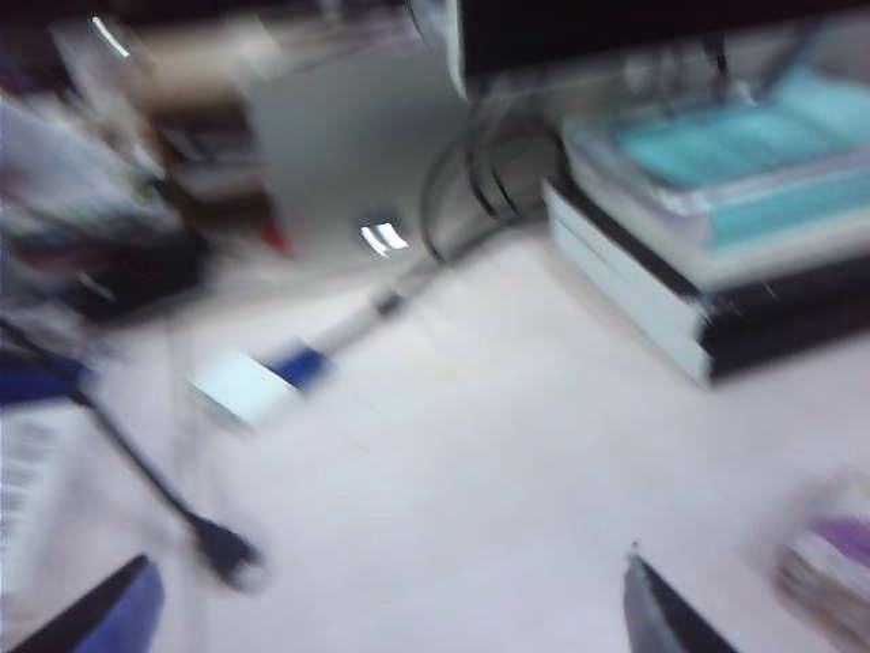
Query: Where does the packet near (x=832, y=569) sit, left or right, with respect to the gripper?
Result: right
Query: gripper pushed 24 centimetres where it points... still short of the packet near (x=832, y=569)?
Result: no
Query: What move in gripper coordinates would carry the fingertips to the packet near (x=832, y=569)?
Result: right 17.6 centimetres, down 14.3 centimetres, forward 12.1 centimetres
